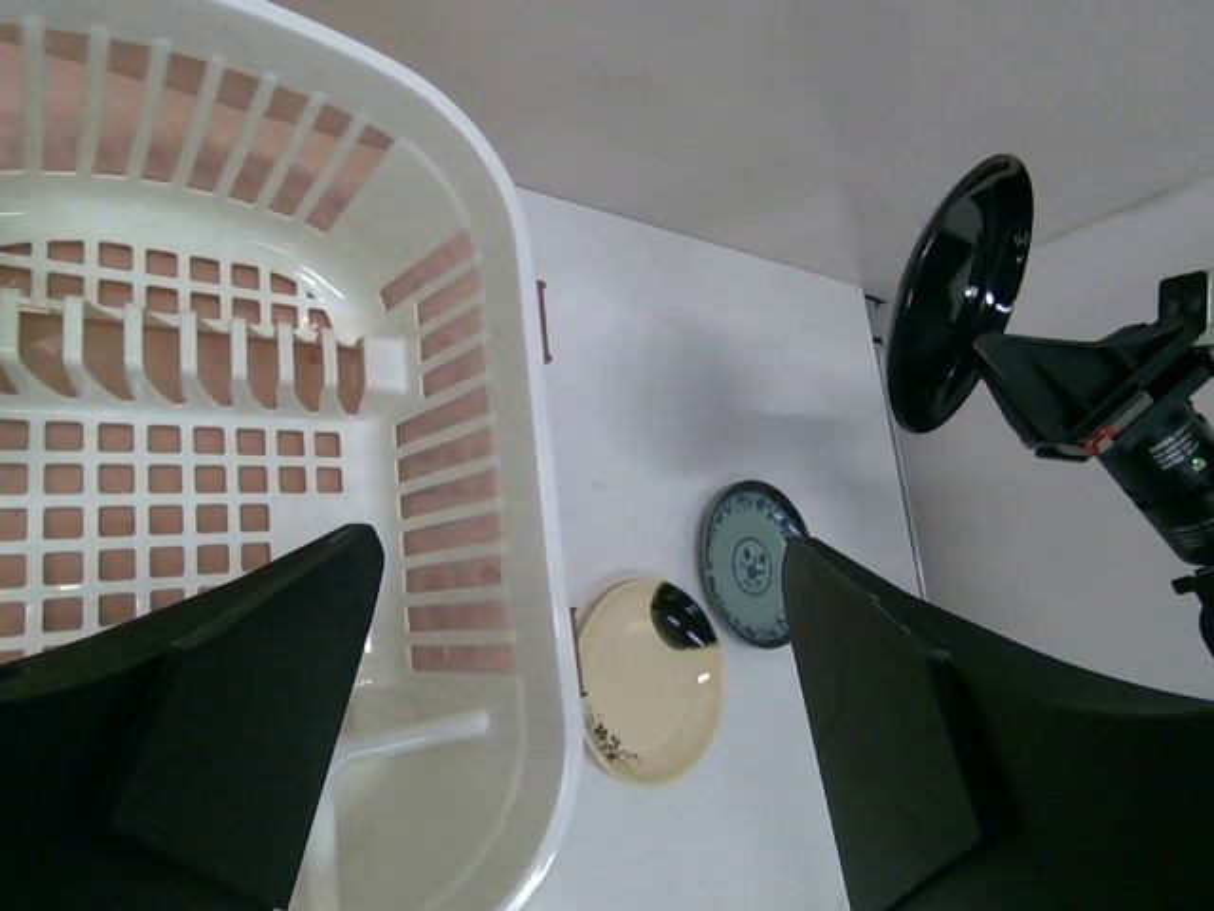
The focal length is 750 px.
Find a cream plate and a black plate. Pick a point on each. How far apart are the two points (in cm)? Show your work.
Cream plate: at (647, 644), depth ≈ 58.2 cm
Black plate: at (962, 274), depth ≈ 41.8 cm
Difference across the image ≈ 30.0 cm
Depth difference = 58.2 - 41.8 = 16.4 cm
Total distance = √(difference across the image² + depth difference²) = √(30.0² + 16.4²) = 34.2 cm
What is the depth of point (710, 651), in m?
0.612
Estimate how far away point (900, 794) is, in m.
0.089
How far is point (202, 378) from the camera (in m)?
0.393
